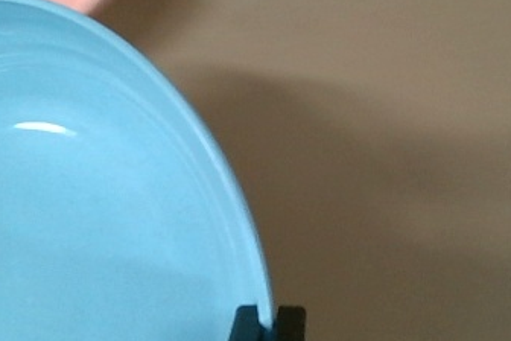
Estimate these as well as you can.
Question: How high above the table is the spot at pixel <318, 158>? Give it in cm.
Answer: 0 centimeters

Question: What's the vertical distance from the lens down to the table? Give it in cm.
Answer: 31 centimeters

